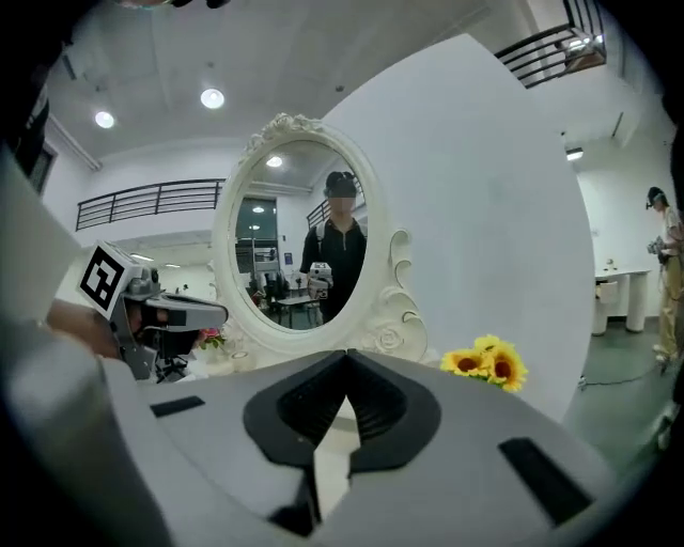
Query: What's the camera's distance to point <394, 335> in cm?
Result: 31.7
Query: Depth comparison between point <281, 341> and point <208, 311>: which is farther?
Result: point <281, 341>
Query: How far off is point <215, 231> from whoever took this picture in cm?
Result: 44.3
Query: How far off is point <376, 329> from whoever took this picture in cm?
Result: 33.5
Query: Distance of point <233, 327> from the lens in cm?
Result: 43.2
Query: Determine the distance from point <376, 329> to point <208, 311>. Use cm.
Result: 30.3
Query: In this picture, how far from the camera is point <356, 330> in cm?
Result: 34.8
